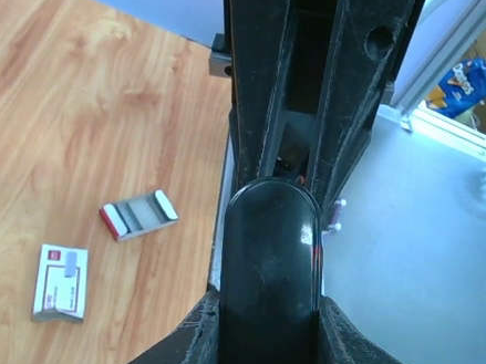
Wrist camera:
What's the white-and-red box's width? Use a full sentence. In reality, the white-and-red box is 39mm wide.
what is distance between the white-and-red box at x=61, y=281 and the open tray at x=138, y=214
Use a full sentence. As the crow flies, the white-and-red box to the open tray is 111mm.
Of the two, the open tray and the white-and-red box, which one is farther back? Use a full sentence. Of the open tray and the white-and-red box, the one sitting further away is the open tray.
